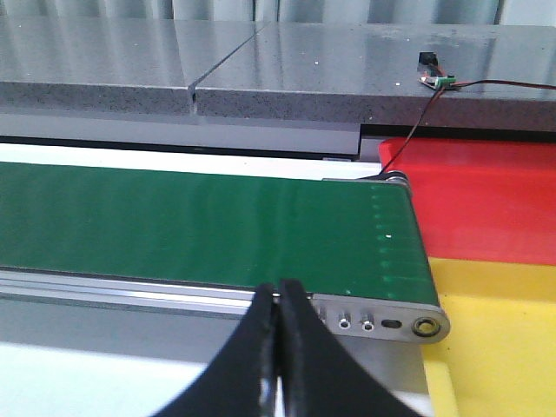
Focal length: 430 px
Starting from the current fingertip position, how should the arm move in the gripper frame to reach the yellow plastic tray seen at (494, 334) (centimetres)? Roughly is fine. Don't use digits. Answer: sixteen centimetres to the right, thirteen centimetres down, sixteen centimetres forward
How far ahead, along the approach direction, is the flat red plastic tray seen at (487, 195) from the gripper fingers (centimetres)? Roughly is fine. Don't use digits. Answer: thirty-six centimetres
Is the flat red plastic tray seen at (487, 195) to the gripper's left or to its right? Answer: right
